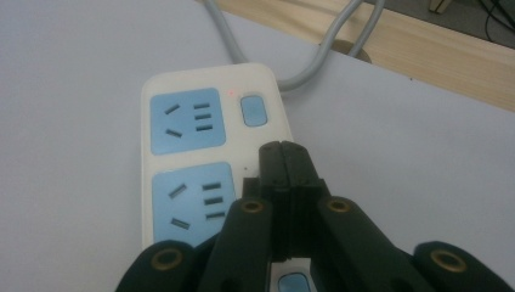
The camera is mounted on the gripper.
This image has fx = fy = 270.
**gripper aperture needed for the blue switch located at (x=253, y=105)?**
1.1 centimeters

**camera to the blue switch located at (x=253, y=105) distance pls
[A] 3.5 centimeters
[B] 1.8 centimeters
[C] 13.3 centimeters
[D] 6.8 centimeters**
[C]

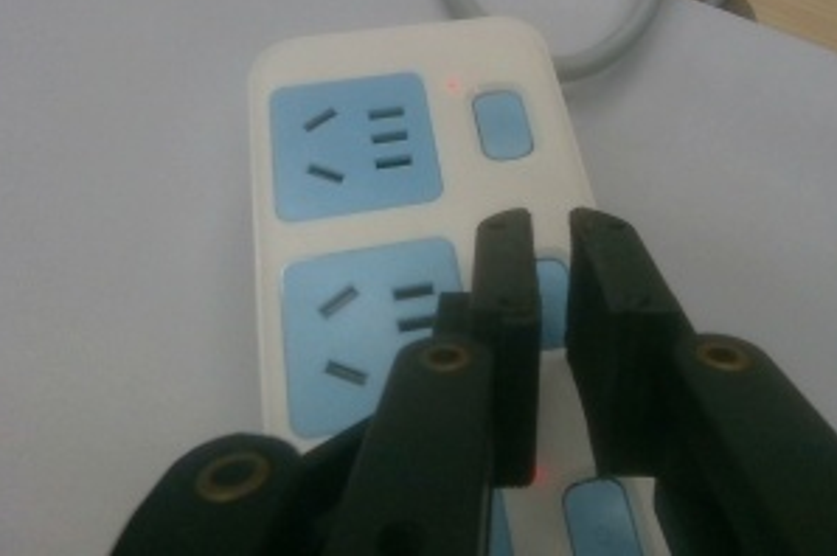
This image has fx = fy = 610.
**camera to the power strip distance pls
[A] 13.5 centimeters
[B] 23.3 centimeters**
[A]

